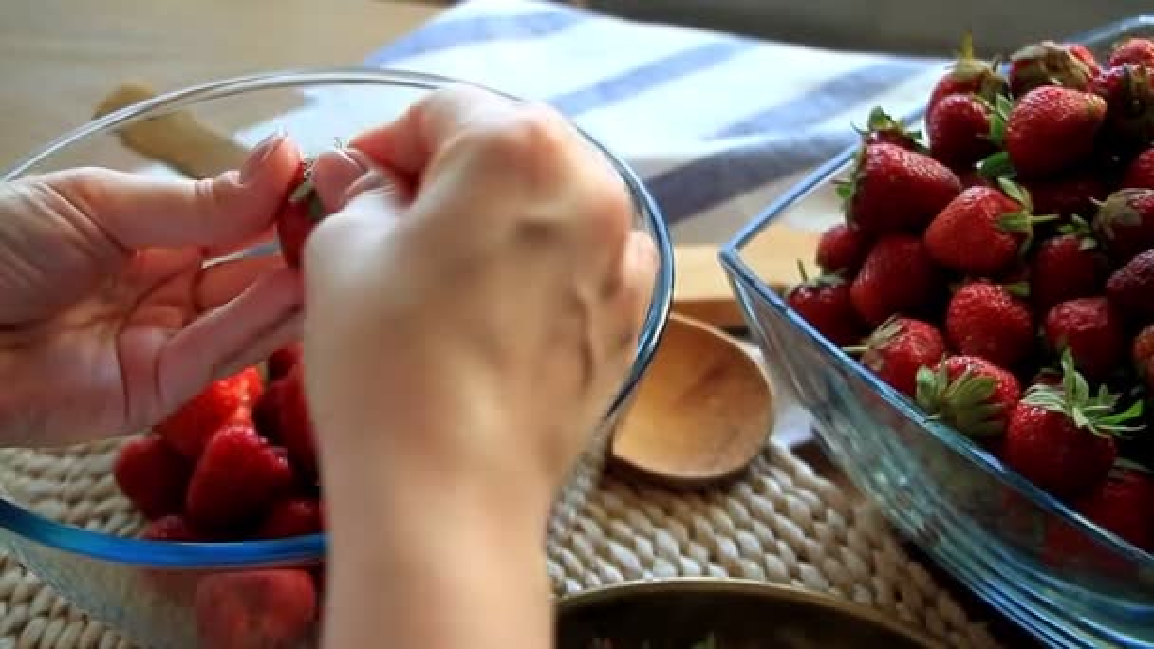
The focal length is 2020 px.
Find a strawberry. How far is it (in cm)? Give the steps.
Pixel: (1065, 433)
Opposite edges: (1023, 475), (1107, 391)
Size in the image = sqrt((1107 - 1023)^2 + (475 - 391)^2) = 119 px
Real size ≈ 3.4 cm
Distance from the camera = focal length * real size / size in the image = 2020 * 3.4 / 119 = 57.7 cm
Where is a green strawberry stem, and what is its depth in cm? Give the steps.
Pixel: (1084, 403)
Opposite edges: (1031, 386), (1141, 427)
Size in the image = sqrt((1141 - 1031)^2 + (427 - 386)^2) = 117 px
Real size ≈ 3.5 cm
Distance from the camera = focal length * real size / size in the image = 2020 * 3.5 / 117 = 60.4 cm
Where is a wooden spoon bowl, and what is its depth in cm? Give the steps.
Pixel: (695, 408)
Opposite edges: (655, 479), (735, 340)
Size in the image = sqrt((735 - 655)^2 + (479 - 340)^2) = 160 px
Real size ≈ 5.7 cm
Distance from the camera = focal length * real size / size in the image = 2020 * 5.7 / 160 = 72.0 cm
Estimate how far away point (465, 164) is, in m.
0.453
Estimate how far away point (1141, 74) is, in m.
0.659
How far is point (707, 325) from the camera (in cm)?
74.7
